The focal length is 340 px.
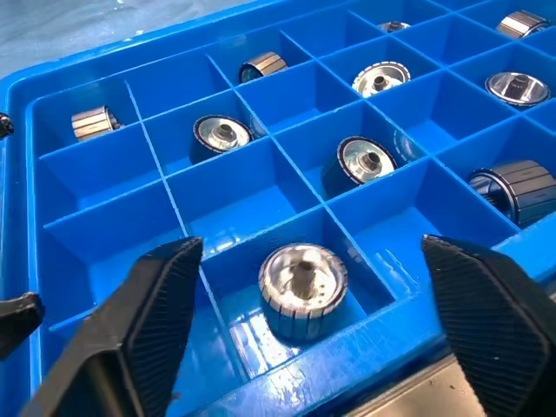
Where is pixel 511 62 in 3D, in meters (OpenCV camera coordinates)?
(0.150, -0.091, 0.219)

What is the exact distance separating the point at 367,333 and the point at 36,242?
0.425ft

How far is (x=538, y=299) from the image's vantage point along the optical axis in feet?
0.213

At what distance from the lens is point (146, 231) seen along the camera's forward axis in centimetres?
17.3

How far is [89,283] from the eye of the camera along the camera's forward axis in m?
0.163

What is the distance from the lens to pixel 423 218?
0.174 metres

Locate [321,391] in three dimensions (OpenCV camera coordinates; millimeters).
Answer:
(12, 47, 87)

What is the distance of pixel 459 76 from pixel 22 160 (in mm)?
235

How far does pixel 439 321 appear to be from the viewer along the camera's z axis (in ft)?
0.317

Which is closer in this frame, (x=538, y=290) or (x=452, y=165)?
(x=538, y=290)

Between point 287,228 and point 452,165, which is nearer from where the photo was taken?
point 287,228

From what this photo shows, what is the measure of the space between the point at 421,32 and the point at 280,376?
9.71 inches

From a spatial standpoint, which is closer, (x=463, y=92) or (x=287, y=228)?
(x=287, y=228)

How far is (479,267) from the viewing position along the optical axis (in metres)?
0.075

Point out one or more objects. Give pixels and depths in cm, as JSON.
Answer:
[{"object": "shiny roller", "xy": [303, 278], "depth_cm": 13.6}]

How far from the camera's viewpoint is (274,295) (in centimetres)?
13.2

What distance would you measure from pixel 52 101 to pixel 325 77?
0.165 m

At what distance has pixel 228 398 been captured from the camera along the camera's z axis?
8.7 centimetres
